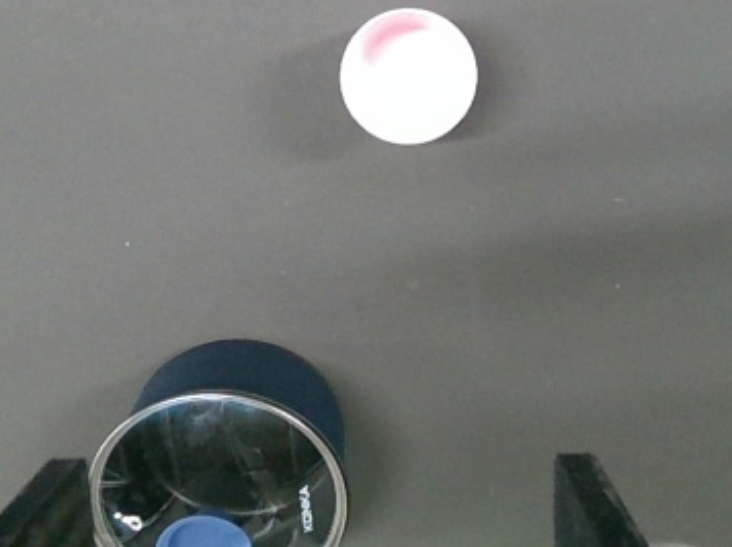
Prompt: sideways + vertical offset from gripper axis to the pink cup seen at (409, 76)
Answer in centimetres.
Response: right 2.9, up 11.1

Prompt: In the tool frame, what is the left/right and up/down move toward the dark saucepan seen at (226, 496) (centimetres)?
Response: left 9.0, down 16.2

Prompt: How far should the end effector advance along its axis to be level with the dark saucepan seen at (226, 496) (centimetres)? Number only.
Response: 35.0

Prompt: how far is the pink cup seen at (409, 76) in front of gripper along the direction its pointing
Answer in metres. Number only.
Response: 0.301

